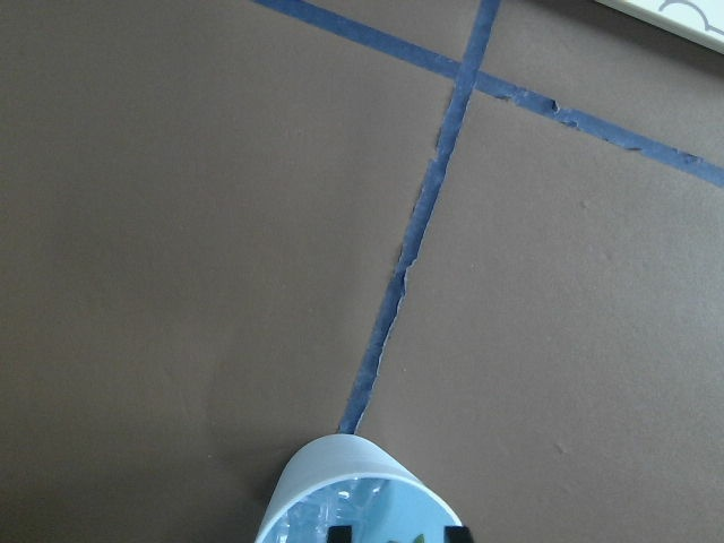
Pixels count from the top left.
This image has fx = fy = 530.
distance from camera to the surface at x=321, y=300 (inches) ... 10
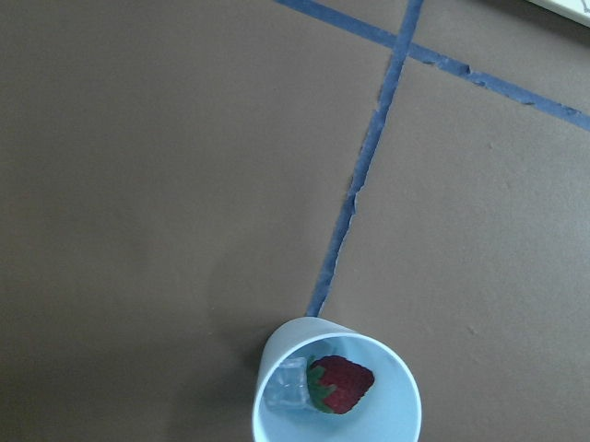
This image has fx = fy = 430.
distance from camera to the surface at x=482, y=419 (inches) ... 11
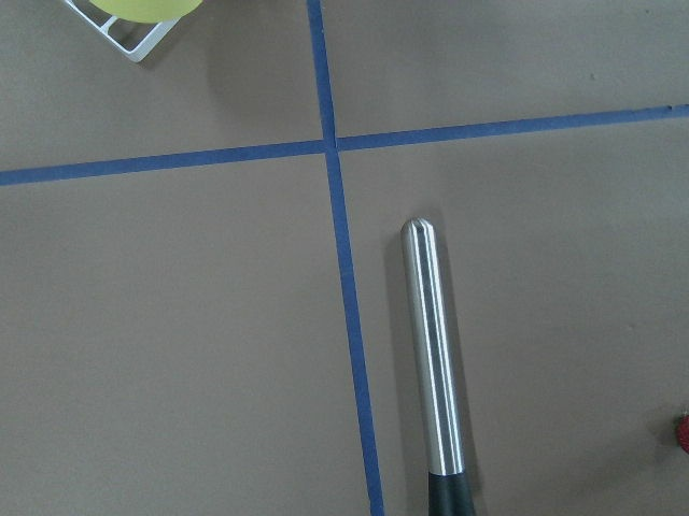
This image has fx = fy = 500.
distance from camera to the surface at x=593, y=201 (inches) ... 15
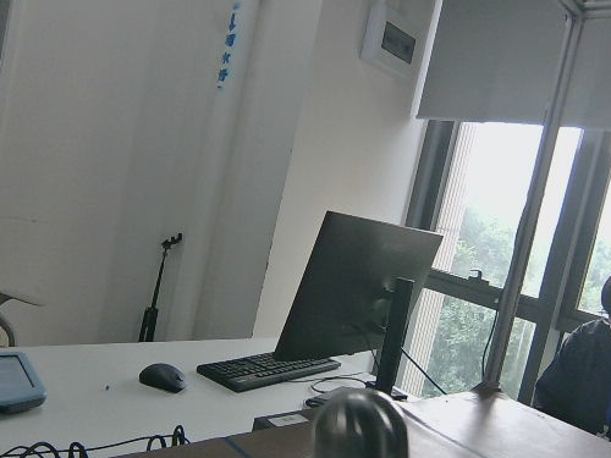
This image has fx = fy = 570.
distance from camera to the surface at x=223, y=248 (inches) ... 108
